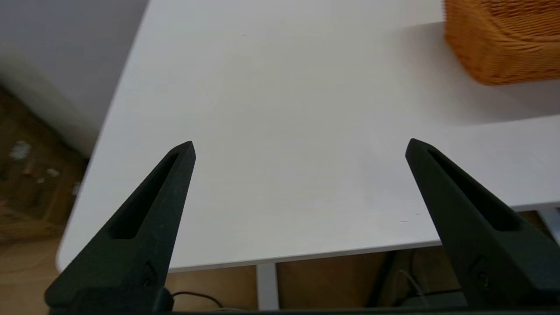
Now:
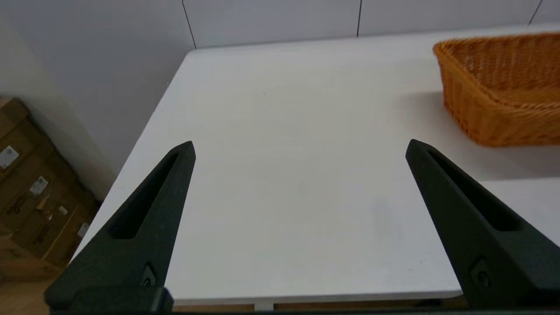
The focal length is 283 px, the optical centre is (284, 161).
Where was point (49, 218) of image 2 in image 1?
[40, 181]
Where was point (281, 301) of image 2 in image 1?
[281, 260]
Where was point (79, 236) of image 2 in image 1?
[73, 195]
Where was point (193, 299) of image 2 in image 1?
[195, 265]
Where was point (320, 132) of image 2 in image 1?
[311, 79]
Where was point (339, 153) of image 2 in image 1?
[332, 101]
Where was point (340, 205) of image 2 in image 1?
[336, 159]
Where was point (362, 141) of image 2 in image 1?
[356, 86]
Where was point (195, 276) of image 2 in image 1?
[194, 242]
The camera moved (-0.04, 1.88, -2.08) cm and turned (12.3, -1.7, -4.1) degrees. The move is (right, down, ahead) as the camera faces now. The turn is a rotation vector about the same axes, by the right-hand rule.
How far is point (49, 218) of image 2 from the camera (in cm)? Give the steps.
Match in image 1: (40, 181)
Lens distortion: small
Without the rotation = (40, 181) rotated by (-12.3, 1.7, 4.1) degrees = (44, 225)
Parallax in y = 225 - 218 = 7 px, too small to triangulate
Estimated depth: about 98.5 cm
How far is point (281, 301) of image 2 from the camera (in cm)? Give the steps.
Match in image 1: (281, 260)
Lens distortion: small
Without the rotation = (281, 260) rotated by (-12.3, 1.7, 4.1) degrees = (279, 335)
Parallax in y = 335 - 301 = 34 px
Pixels from centre = 335 - 161 = 174 px
Depth = (focal length * move down - pixels from centre * move ahead) / parallax = (283 * 1.88 - 174 * (-2.08)) / 34 = (532.04 - (-361.92)) / 34 = 893.96 / 34 = 26.3 cm
